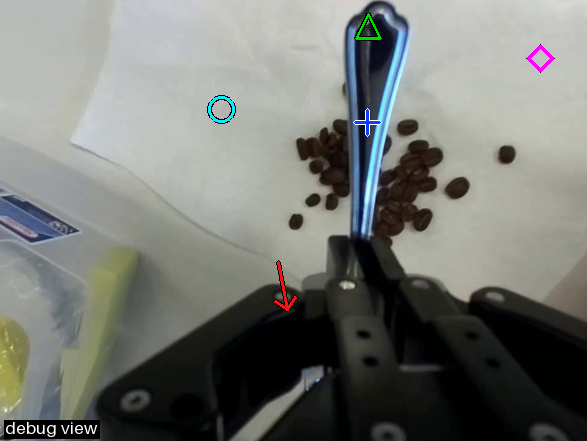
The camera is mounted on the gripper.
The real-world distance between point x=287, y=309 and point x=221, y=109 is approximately 16.6 cm.
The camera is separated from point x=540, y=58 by 20.8 cm.
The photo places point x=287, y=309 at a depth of 11.4 cm.
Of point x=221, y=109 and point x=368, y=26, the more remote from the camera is point x=221, y=109.
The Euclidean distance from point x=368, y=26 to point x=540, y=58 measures 11.4 cm.
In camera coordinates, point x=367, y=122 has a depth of 15.0 cm.
